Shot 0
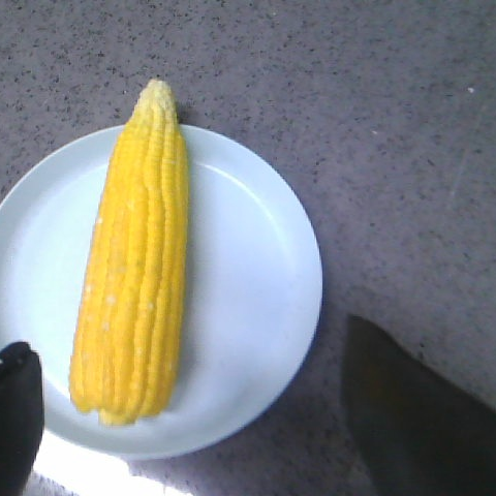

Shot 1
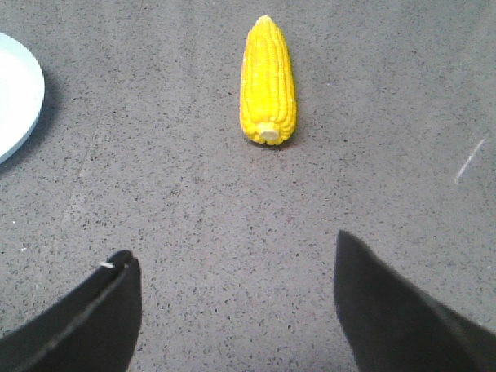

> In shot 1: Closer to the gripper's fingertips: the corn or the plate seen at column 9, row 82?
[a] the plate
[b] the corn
[b]
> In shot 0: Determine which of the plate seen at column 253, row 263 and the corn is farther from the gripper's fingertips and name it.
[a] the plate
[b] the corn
[a]
